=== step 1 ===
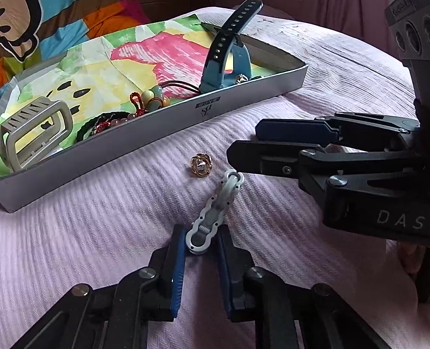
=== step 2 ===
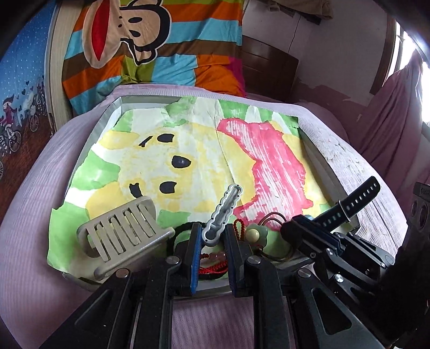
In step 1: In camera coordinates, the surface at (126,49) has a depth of 27.7 cm.
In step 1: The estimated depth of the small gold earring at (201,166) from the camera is 13.9 cm.
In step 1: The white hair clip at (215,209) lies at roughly 11.8 cm from the camera.
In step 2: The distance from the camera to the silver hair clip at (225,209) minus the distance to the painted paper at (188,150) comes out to -8.4 cm.
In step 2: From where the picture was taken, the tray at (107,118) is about 17.0 cm away.
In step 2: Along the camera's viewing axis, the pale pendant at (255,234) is 12.9 cm out.
